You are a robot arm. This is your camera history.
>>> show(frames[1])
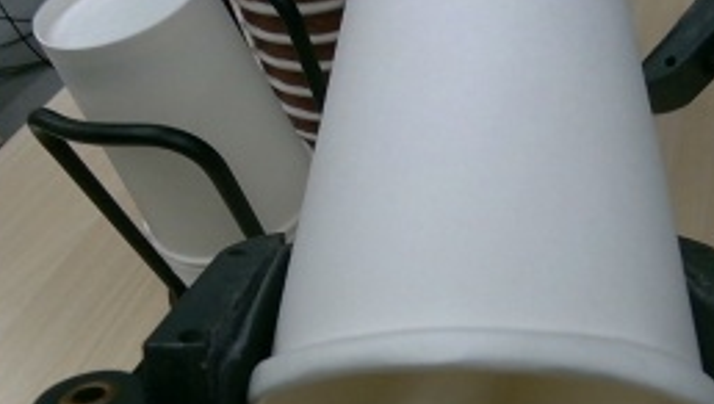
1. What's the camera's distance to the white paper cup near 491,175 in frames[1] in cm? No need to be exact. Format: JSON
{"estimate_cm": 6}
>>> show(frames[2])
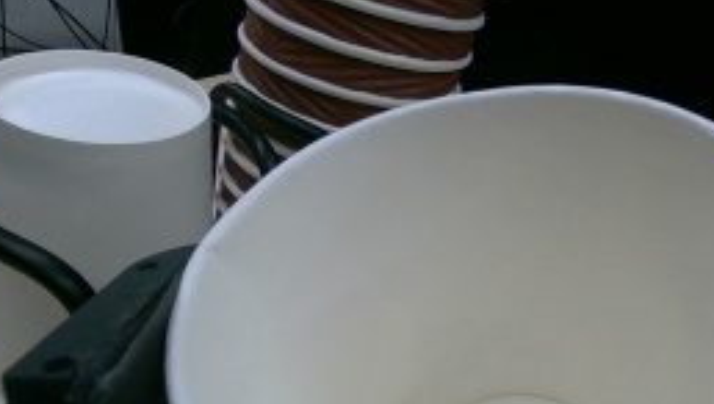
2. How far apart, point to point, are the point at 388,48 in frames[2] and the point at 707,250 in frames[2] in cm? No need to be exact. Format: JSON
{"estimate_cm": 14}
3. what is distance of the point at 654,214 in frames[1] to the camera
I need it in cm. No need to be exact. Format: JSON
{"estimate_cm": 7}
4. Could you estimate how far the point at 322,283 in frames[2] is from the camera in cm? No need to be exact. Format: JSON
{"estimate_cm": 9}
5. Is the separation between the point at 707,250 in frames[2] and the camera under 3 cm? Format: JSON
{"estimate": false}
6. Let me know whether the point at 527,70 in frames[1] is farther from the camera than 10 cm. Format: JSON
{"estimate": false}
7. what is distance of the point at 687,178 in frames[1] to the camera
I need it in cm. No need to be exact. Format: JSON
{"estimate_cm": 27}
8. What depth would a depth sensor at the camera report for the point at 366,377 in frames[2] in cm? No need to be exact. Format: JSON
{"estimate_cm": 10}
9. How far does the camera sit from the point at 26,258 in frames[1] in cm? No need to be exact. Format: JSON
{"estimate_cm": 34}
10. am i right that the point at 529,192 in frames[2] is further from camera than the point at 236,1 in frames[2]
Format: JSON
{"estimate": false}
